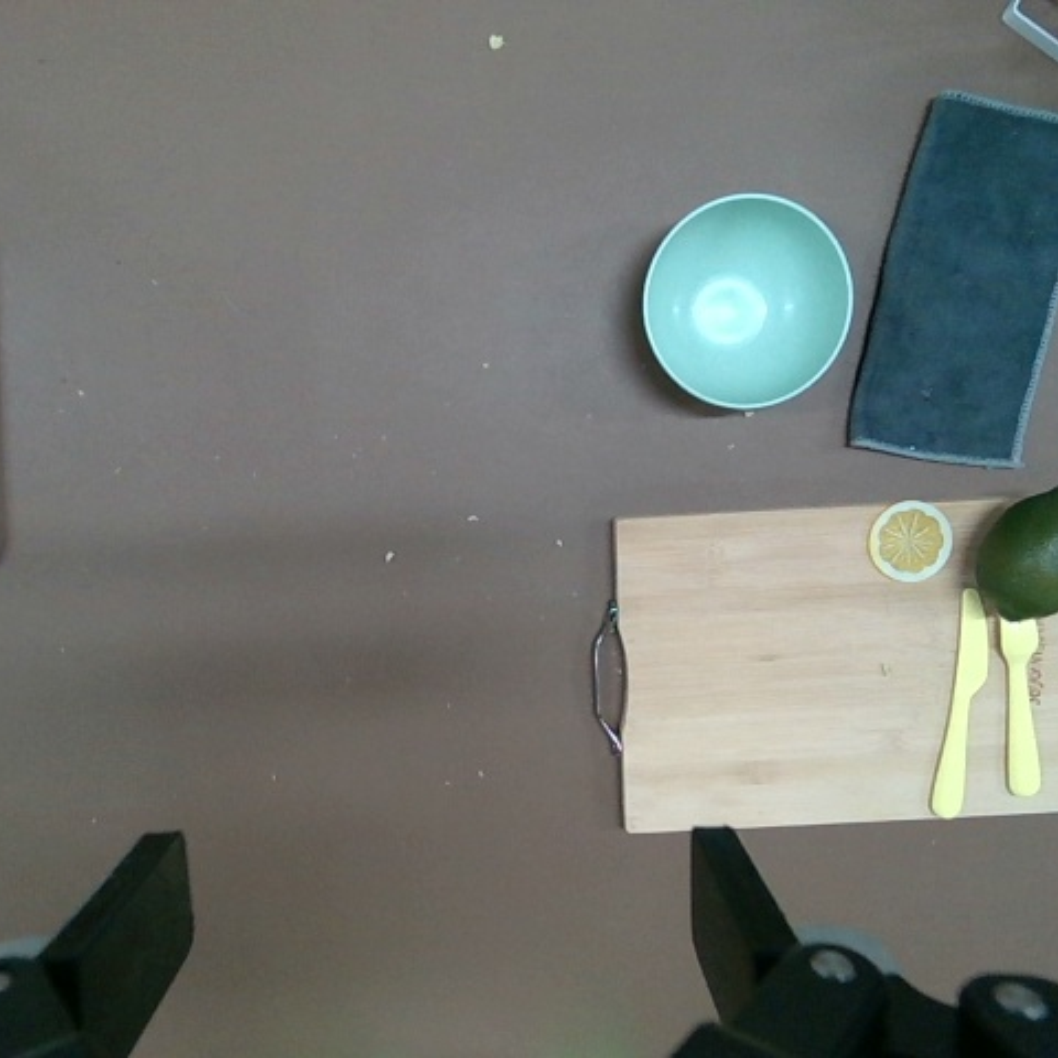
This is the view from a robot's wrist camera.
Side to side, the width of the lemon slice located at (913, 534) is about 58 millimetres.
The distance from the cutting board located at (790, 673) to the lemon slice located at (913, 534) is 130 millimetres.
